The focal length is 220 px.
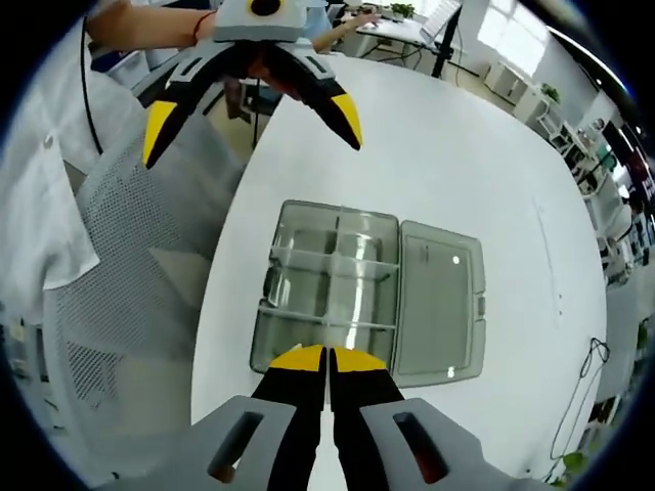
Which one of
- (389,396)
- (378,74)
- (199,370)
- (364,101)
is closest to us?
(389,396)

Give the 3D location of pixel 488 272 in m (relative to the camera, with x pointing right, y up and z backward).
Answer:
(0.222, -0.031, -0.240)

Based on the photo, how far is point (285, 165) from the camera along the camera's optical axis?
0.917ft

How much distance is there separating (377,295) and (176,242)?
0.236 meters

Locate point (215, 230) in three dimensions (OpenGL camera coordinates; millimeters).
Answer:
(-148, 26, -257)

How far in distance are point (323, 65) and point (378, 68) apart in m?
0.505

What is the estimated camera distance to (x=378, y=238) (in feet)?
0.769

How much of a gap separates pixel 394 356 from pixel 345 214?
14.0 centimetres

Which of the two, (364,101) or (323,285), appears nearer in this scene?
(323,285)

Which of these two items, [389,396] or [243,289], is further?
[243,289]

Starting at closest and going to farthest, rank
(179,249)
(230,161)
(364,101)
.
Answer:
(179,249) < (230,161) < (364,101)

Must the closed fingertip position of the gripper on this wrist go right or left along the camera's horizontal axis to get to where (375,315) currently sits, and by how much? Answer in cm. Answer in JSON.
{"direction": "right", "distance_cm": 4.4}

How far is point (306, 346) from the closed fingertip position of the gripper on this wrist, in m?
0.084

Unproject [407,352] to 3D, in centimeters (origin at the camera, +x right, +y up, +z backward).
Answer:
(7.4, -9.5, -17.6)

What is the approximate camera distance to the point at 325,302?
215 millimetres

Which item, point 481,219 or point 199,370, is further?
point 481,219

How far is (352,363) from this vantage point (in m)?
0.089

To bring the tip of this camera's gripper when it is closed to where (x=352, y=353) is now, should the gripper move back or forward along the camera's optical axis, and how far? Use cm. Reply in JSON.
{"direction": "back", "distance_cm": 2.7}

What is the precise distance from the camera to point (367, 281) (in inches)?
8.89

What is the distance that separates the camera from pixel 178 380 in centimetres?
16.4

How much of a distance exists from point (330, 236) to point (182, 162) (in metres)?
0.198

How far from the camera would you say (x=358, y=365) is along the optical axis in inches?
3.42

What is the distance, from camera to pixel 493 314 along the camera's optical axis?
8.60 inches

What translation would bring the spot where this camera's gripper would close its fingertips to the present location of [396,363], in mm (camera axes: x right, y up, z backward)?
(55, -37, -38)

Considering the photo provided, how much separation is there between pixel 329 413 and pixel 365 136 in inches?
14.98

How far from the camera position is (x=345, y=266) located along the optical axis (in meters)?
0.202

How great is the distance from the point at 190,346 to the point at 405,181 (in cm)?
35.0
